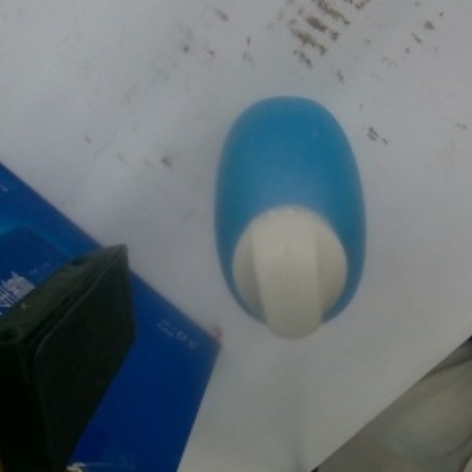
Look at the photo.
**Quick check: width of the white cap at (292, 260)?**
Around 3.1 centimetres across.

